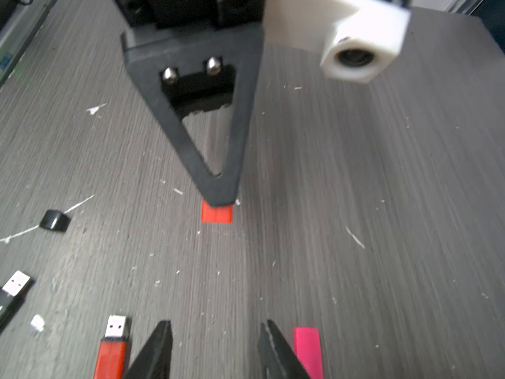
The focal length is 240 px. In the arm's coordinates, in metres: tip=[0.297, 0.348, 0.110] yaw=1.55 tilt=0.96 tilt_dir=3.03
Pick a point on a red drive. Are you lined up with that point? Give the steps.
Red drive: pixel (110, 352)
Spot straight below the gripper: (203, 332)
Error right in the image: about -0.064 m
Error up in the image: about -0.012 m
Image right, in the arm's axes = (cos(yaw), sin(yaw)) = (cos(1.55), sin(1.55)) = (0.021, 1.000)
Image up, in the arm's axes = (-sin(yaw), cos(yaw)) = (-1.000, 0.021)
Move = error right * image right + error up * image up = -0.064 * (0.021, 1.000) + (-0.012) * (-1.000, 0.021) = (0.011, -0.064) m
New position = tip + move = (0.297, 0.348) + (0.011, -0.064) = (0.308, 0.284) m
Length of the move = sqrt(0.011^2 + (-0.064)^2) = 0.065 m
Lined up (within 0.02 m)? 0.065 >= 0.02, so no
